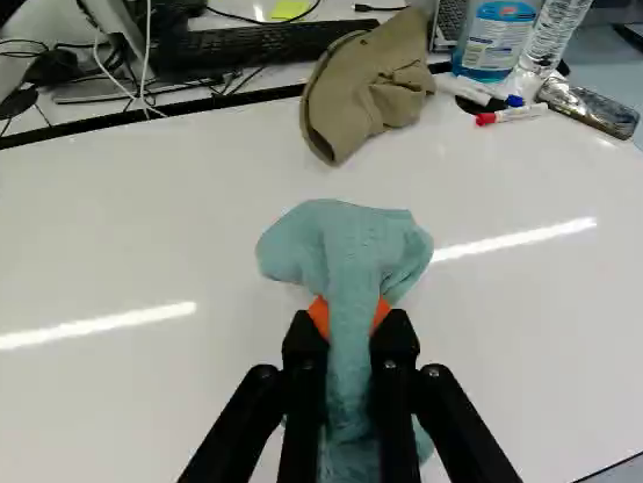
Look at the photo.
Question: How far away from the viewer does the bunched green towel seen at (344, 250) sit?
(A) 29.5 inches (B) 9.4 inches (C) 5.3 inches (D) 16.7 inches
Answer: (C) 5.3 inches

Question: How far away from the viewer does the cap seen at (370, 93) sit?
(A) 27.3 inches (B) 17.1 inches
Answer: (B) 17.1 inches

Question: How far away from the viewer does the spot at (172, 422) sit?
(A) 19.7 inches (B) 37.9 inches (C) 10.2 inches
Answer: (C) 10.2 inches

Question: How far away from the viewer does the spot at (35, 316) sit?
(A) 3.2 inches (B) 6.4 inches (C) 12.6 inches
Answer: (C) 12.6 inches

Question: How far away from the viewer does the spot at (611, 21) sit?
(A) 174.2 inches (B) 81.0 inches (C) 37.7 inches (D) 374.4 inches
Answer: (B) 81.0 inches

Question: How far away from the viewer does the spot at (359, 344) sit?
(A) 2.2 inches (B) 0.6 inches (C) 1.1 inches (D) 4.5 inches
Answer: (D) 4.5 inches

